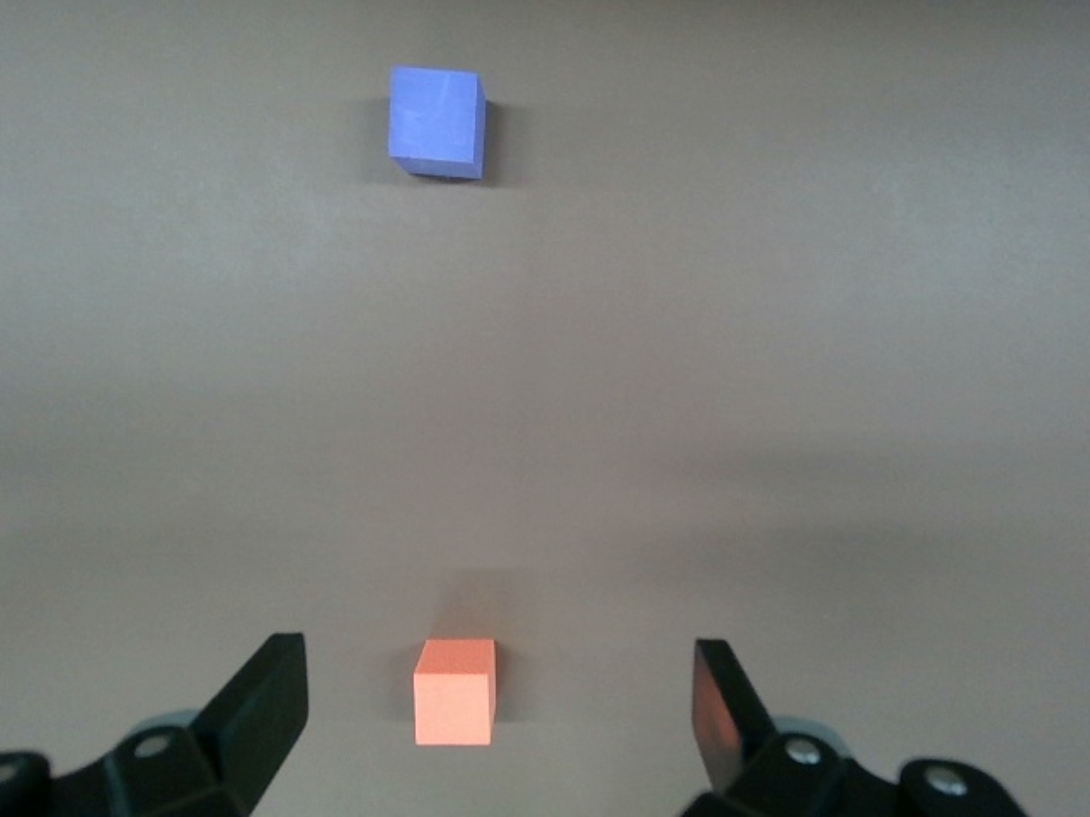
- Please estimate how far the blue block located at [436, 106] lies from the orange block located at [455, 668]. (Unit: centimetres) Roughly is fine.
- distance from the blue block located at [436, 106] to the orange block located at [455, 668] is roughly 43 cm
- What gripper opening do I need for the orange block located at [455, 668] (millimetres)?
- Width-wise, the orange block located at [455, 668] comes in at 64 mm.
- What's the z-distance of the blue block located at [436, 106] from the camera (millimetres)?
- From the lens, the blue block located at [436, 106] is about 457 mm away.
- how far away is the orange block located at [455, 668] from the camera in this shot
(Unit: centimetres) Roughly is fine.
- The estimated depth of the orange block located at [455, 668] from the camera is 54 cm.
